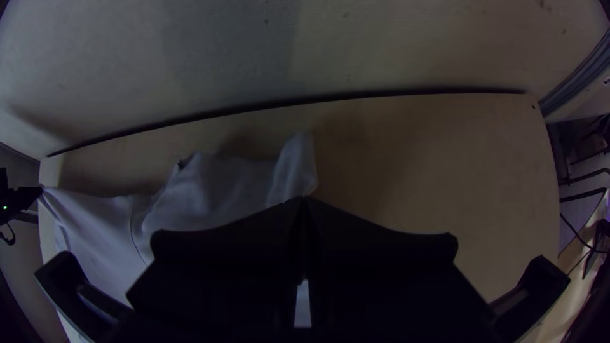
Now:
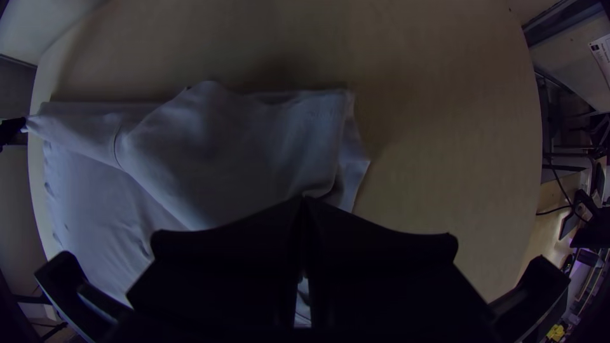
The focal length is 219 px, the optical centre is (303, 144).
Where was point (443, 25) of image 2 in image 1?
[461, 206]
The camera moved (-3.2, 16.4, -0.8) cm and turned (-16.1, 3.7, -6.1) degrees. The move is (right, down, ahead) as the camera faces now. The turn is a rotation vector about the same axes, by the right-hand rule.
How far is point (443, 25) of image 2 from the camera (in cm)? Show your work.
Match in image 1: (461, 206)
Lens distortion: too large to triangulate
Depth ≈ 18.8 cm
